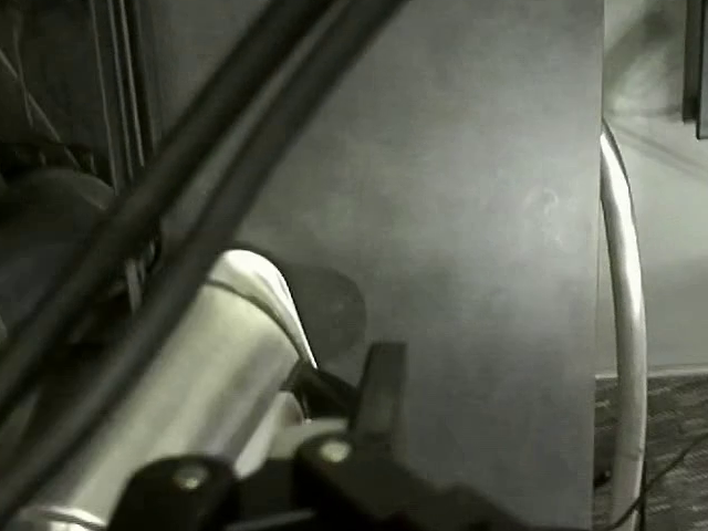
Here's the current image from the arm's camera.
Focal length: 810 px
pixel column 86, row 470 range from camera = 37.5 cm
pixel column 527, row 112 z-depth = 50.1 cm
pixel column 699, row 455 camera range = 149.7 cm
